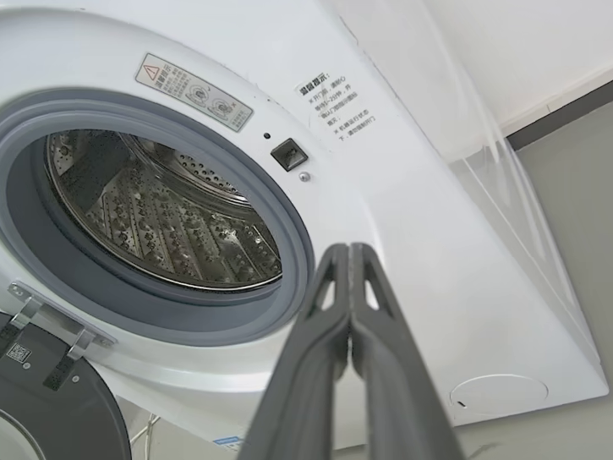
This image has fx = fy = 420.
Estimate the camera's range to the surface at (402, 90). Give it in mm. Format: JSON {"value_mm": 282}
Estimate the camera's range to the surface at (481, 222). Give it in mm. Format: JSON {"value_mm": 322}
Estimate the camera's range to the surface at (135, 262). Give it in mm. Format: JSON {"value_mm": 617}
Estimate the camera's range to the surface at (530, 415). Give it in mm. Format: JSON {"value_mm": 532}
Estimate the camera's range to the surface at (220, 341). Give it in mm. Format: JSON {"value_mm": 540}
